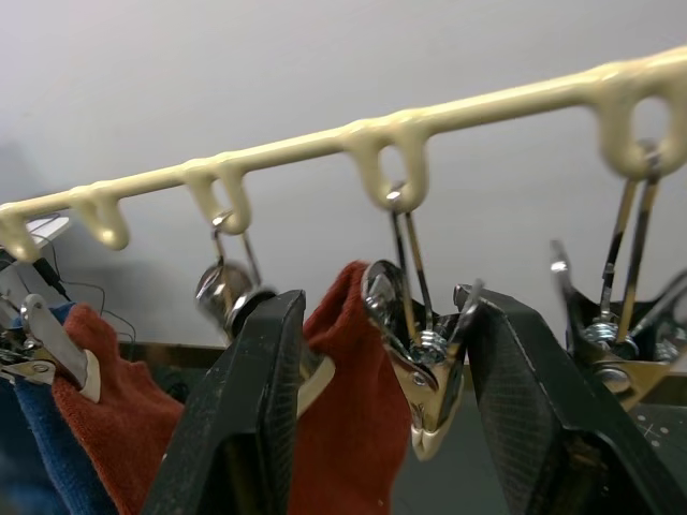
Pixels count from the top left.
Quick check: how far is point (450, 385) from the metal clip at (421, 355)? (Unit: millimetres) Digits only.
19
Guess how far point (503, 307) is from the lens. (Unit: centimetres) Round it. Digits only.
8
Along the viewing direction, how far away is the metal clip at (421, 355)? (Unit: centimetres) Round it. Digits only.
9
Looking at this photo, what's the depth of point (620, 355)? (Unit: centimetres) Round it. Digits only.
10
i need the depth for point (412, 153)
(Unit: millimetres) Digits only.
112
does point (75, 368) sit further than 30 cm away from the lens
no
